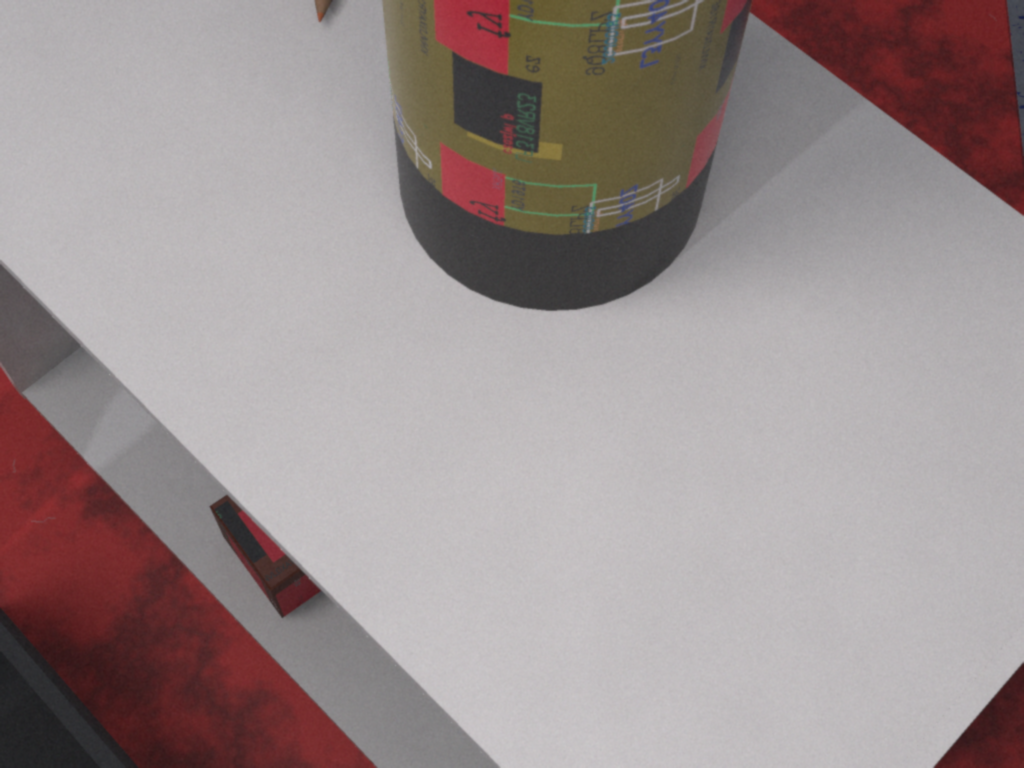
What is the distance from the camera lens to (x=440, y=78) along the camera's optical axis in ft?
1.081

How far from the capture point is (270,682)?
59.3cm

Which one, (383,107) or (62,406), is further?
(62,406)

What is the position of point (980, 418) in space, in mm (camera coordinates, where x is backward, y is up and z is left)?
(-392, -9, -126)

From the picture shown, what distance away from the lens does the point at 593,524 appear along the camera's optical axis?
0.377m

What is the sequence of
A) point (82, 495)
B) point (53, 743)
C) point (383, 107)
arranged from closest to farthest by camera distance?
point (383, 107) < point (53, 743) < point (82, 495)

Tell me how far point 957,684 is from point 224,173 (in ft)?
0.798

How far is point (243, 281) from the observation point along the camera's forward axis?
40.6cm

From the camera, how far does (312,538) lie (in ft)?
1.226

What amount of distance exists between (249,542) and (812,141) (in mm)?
274

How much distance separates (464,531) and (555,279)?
71 millimetres

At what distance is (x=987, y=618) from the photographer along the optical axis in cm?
36.8

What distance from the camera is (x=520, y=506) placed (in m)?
0.379

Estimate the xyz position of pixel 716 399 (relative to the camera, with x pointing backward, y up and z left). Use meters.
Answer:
(-0.393, -0.004, -0.055)

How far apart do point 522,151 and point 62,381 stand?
370 mm

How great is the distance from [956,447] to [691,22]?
0.147 metres

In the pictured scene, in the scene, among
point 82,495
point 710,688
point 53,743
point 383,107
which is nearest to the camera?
point 710,688

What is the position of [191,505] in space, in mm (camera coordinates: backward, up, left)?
(-620, -51, 136)

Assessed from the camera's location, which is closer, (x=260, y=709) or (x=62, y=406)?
(x=260, y=709)

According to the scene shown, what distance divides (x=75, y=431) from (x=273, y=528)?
289mm

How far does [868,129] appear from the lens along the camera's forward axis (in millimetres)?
433

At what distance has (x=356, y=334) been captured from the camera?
0.400 m

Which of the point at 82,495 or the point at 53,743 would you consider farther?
the point at 82,495
